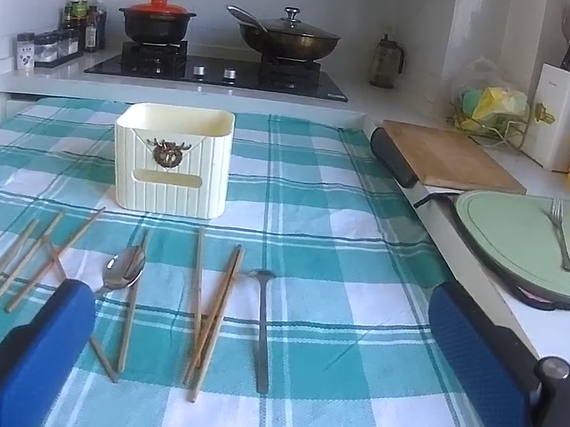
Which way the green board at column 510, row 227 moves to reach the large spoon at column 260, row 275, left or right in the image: left.
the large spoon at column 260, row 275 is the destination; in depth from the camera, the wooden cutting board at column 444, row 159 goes closer
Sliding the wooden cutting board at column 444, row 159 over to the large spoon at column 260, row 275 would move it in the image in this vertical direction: down.
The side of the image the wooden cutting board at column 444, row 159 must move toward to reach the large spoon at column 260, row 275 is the left.
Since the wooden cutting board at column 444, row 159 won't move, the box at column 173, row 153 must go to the right in the image to meet it.
